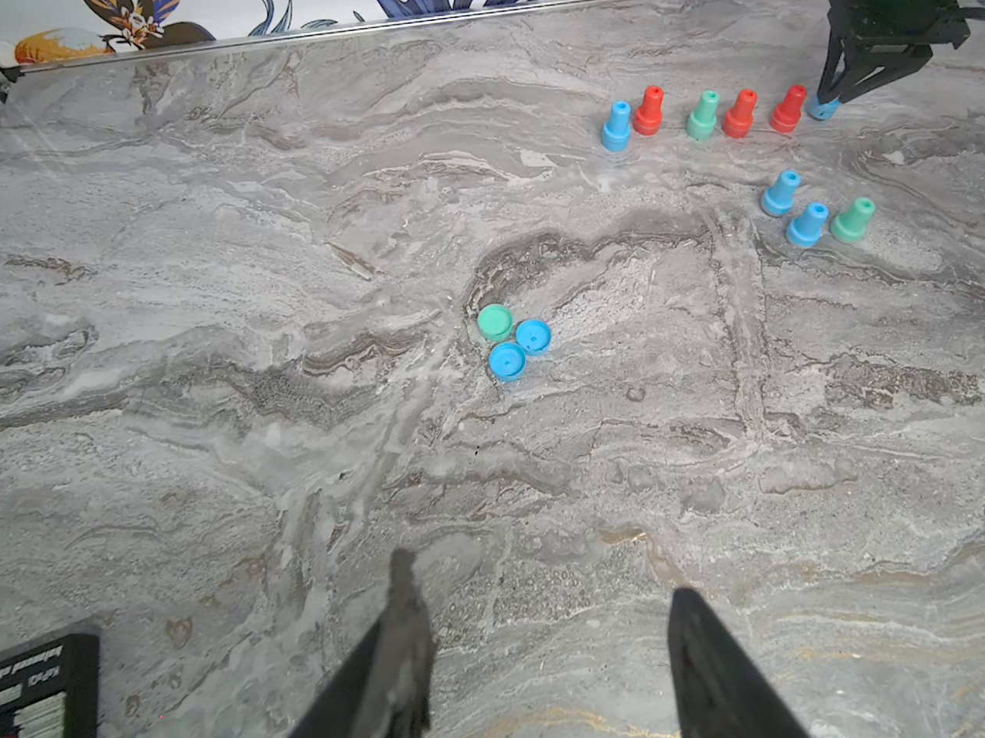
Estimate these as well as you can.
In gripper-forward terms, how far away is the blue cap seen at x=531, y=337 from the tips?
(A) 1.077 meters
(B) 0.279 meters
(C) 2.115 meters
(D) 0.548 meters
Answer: (B)
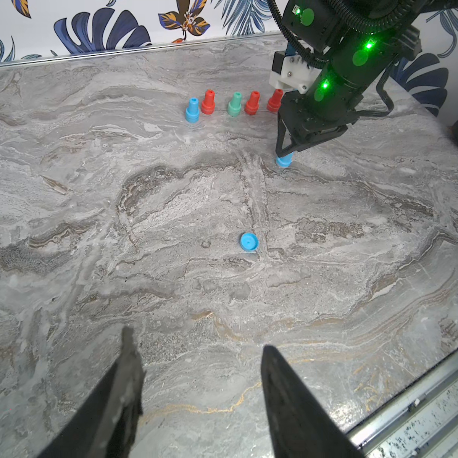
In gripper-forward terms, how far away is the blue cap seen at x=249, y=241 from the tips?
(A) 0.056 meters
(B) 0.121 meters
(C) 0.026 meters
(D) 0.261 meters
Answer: (D)
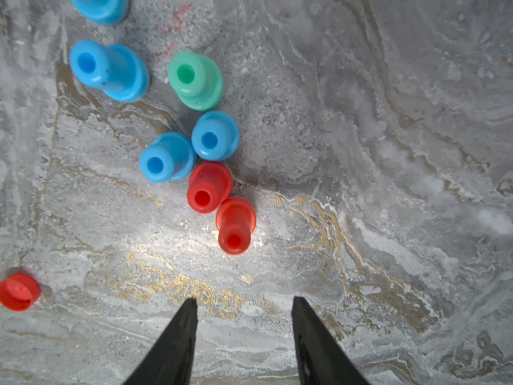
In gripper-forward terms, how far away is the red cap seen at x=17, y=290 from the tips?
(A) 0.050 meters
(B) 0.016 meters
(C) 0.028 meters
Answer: (A)
